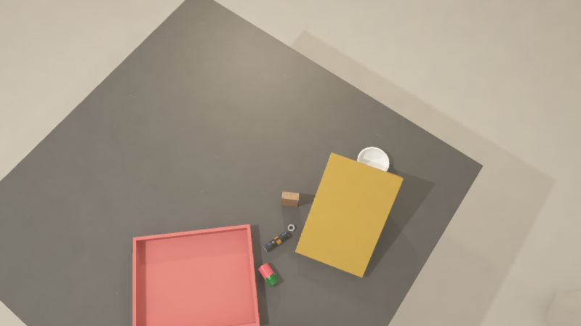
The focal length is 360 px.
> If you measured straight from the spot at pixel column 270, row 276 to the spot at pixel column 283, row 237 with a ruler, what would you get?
roughly 3.9 inches
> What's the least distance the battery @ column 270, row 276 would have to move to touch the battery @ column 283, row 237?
roughly 1.0 inches
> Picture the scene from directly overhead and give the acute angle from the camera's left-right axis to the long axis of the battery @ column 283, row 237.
roughly 34°
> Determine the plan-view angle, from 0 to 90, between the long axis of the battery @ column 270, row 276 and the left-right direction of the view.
roughly 54°
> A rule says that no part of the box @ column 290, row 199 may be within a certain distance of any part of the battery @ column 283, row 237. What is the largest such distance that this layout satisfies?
roughly 2.7 inches
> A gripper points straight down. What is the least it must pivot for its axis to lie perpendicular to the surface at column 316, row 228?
roughly 29°
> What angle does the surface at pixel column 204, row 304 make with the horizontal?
roughly 0°
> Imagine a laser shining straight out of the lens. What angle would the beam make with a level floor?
roughly 70°
